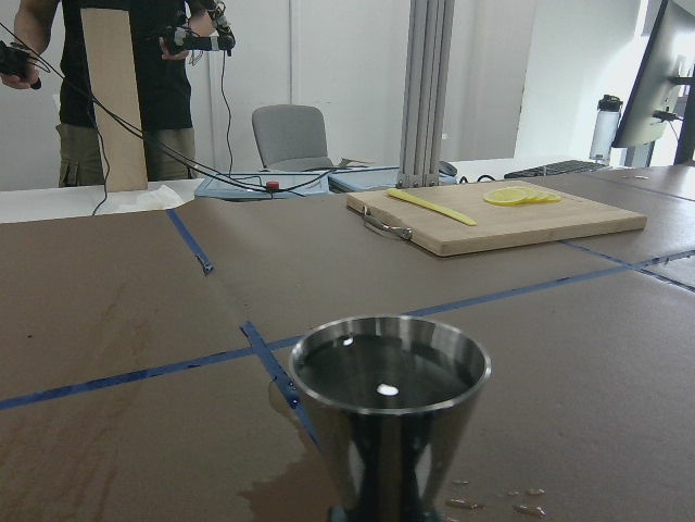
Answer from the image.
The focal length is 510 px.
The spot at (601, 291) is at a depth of 0.47 m.
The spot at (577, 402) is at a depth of 0.31 m.
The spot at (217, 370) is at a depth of 0.33 m.
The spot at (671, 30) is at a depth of 1.13 m.
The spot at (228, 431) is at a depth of 0.27 m.
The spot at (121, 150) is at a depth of 1.18 m.
